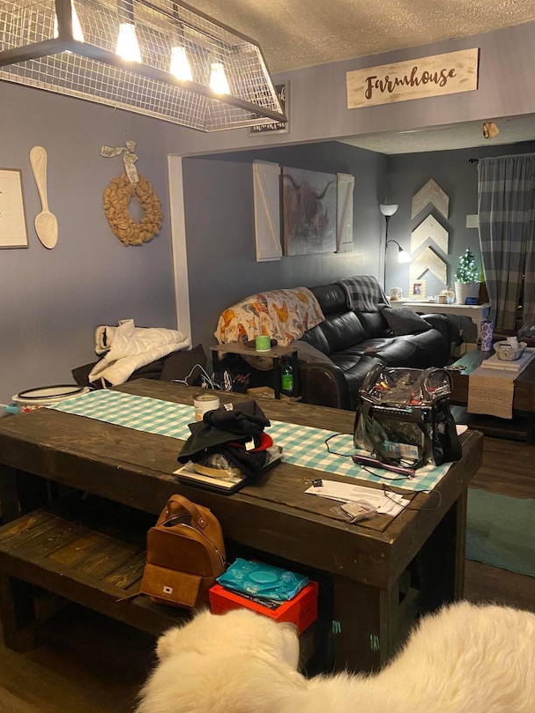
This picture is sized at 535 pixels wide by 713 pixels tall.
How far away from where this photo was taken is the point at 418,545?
1484mm

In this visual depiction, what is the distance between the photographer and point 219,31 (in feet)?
6.58

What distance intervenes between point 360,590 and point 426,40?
2423 mm

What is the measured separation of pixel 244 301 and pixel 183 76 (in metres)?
2.85

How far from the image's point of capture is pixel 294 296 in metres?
4.89

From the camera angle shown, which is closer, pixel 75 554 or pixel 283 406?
pixel 75 554

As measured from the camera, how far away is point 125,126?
3.56 meters

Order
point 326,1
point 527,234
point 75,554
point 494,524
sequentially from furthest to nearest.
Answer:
point 527,234
point 494,524
point 326,1
point 75,554

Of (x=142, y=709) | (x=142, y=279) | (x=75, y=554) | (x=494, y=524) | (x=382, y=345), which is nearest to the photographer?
(x=142, y=709)

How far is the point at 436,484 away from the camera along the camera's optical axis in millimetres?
1587

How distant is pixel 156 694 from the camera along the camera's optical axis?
32.0 inches

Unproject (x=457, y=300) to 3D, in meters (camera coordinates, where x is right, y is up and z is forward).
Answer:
(2.24, 0.65, 6.90)

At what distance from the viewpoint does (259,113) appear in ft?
6.33

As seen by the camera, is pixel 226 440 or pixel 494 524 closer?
pixel 226 440

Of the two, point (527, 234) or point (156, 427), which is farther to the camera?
point (527, 234)

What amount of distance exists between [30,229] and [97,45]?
1.78 metres

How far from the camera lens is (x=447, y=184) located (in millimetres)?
7020

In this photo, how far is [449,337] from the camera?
6.12m

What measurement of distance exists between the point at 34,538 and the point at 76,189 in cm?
207

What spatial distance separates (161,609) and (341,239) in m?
5.22

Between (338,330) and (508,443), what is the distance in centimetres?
184

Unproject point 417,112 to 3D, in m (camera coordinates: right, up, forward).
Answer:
(0.70, 1.14, 2.74)

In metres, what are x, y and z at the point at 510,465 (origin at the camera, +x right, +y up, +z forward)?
(1.49, -0.67, 3.60)
